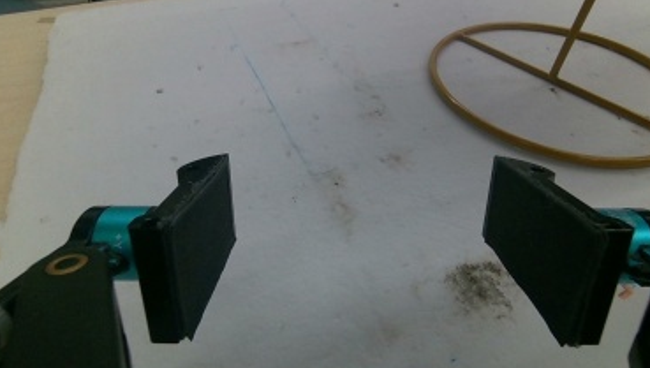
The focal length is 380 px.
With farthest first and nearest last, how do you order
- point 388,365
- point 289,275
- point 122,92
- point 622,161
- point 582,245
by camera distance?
point 122,92 → point 622,161 → point 289,275 → point 388,365 → point 582,245

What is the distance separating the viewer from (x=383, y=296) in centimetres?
14.8

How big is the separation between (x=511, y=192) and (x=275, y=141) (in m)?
0.137

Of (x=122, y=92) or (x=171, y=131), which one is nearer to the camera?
(x=171, y=131)

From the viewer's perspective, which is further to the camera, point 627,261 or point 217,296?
point 217,296

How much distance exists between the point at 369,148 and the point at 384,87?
0.062 m

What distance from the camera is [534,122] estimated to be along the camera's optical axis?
22.1 centimetres

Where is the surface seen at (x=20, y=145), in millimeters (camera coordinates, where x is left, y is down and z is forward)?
(175, -22, 218)

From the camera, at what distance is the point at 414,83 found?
250 mm

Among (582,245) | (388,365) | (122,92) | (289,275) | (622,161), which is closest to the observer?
(582,245)

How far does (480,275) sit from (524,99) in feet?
0.451

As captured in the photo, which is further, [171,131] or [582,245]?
[171,131]

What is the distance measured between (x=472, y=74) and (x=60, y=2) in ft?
7.593

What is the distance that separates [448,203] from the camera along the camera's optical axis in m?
0.179

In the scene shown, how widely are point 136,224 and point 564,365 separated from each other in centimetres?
14.1

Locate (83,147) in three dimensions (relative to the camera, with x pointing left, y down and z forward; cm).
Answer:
(13.2, -2.0, 20.7)

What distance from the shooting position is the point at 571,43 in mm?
228

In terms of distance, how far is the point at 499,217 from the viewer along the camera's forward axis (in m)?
0.106

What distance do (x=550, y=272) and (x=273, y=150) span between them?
0.149 metres

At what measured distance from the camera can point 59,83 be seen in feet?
0.821

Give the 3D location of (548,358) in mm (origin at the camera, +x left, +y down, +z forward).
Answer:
(-77, 60, 131)

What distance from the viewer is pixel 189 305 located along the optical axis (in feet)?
0.257

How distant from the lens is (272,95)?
239 millimetres
